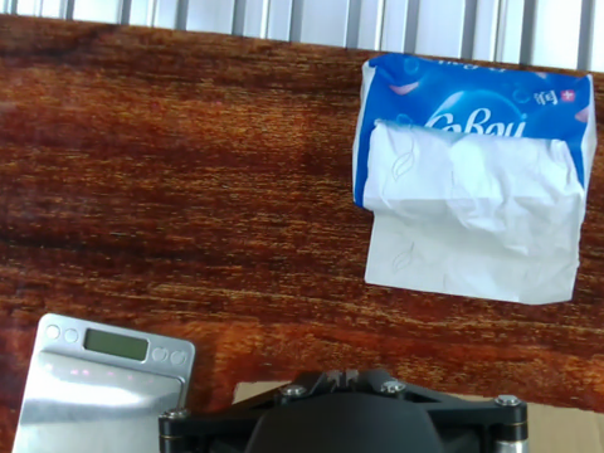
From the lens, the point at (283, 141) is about 39.5 cm away.
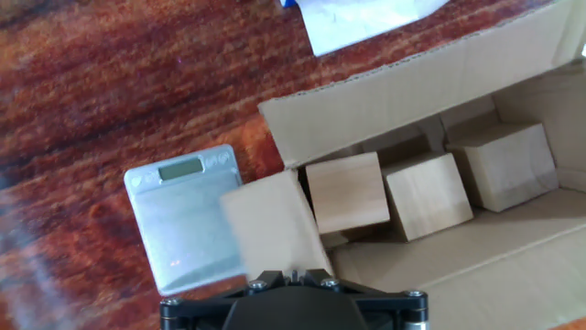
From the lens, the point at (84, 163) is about 40.5 cm away.
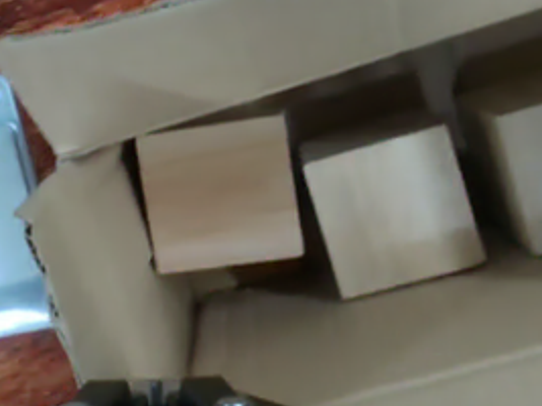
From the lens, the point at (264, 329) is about 38.7 cm away.
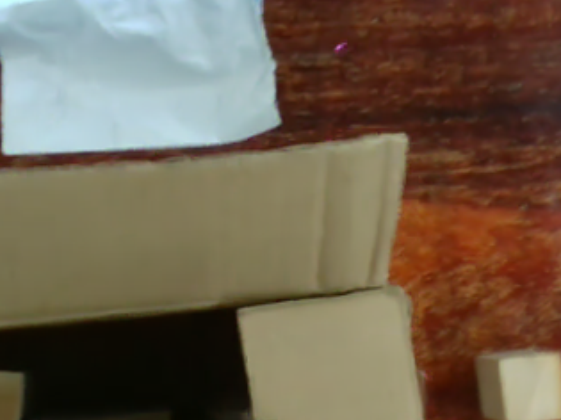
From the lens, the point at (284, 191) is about 22.4 cm away.
